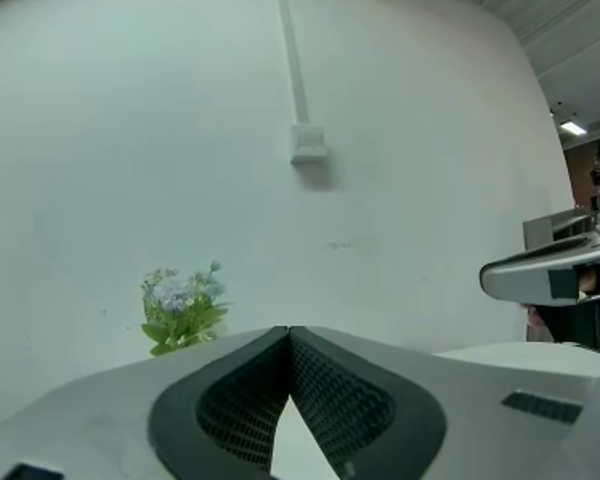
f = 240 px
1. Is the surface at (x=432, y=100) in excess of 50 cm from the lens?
Yes.
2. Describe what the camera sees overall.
The view faces a pale wall with a small white box and a strip running up from it. Blue flowers with green leaves show at the lower left, and dark gripper fingers with a textured inner surface are at the bottom. On the right there is a grey and black device, with part of a room and a ceiling light behind it.
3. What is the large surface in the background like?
A plain white wall
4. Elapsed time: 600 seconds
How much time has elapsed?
600 seconds have elapsed.
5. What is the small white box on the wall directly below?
A white vertical strip on the wall
